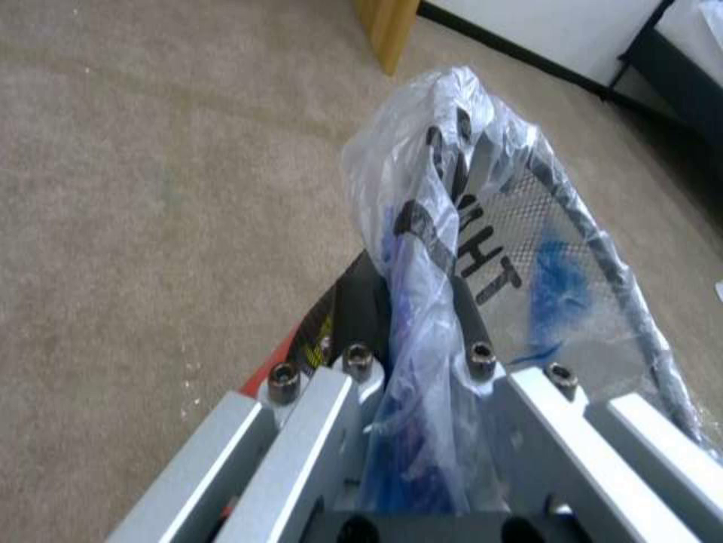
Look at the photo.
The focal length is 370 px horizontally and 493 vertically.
In terms of distance to the camera, which is greater: pixel (96, 341) or pixel (529, 300)?
pixel (96, 341)
I'm wondering how far pixel (271, 271) is from pixel (346, 38). A rough figure will do.
78 cm
which is nearer, pixel (22, 386) or pixel (700, 230)
pixel (22, 386)
between pixel (346, 38) and pixel (271, 271) which is further from camera
pixel (346, 38)
Find the distance between pixel (22, 386) and pixel (529, 300). A rough figure will do.
49 cm
Depth to pixel (703, 246), please. A rough figure will do.
149 cm
